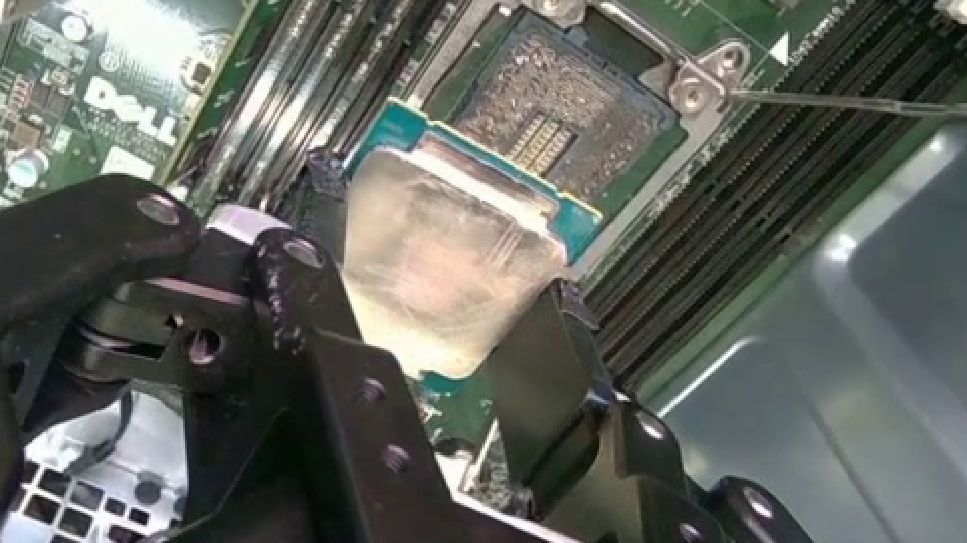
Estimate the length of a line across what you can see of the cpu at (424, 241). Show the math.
Actual span ~ 4.1 cm
Endpoints: (349, 192), (526, 307)
Span in the image = sqrt((526 - 349)**2 + (307 - 192)**2) = 211 px
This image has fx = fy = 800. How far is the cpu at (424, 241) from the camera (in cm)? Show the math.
Distance = focal length * actual span / span in the image = 800 * 4.1 / 211 = 15.5 cm
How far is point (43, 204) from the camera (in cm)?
9.3
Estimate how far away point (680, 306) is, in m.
0.250
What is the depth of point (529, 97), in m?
0.211
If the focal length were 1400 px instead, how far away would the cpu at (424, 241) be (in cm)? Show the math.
Distance = focal length * actual span / span in the image = 1400 * 4.1 / 211 = 27.2 cm
